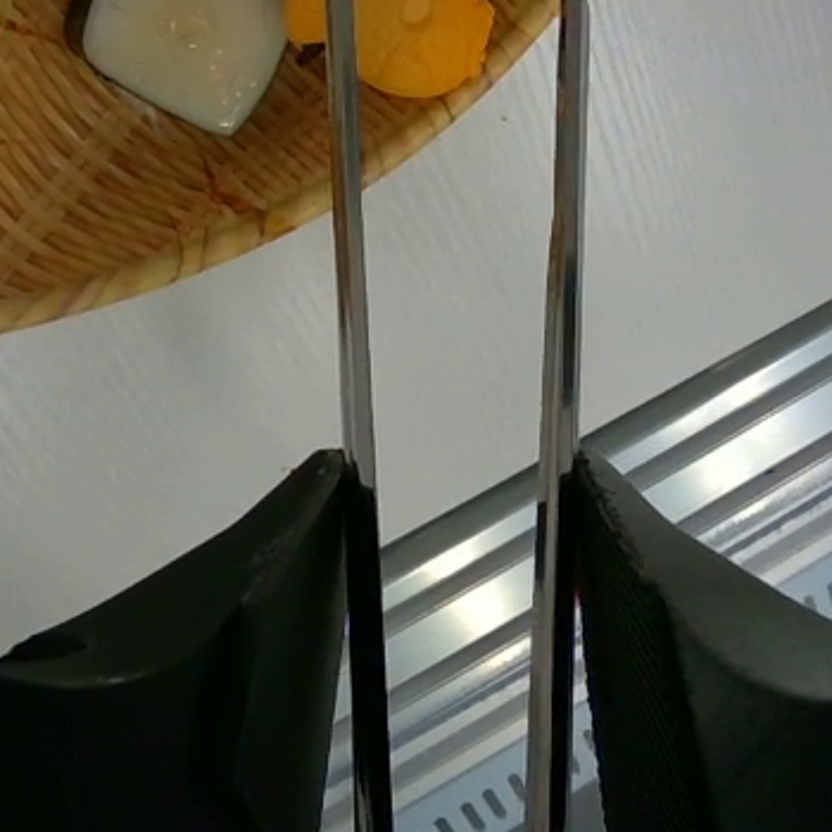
### Looking at this frame, how far are the fingertips from the orange leaf-shaped tray seen at 74,200?
12.5 cm.

